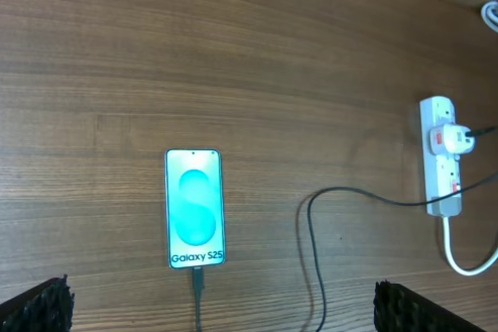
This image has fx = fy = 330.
Q: how far are the fingertips from the phone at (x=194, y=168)? Answer in a sentence.
I'd put it at 12.8 inches.
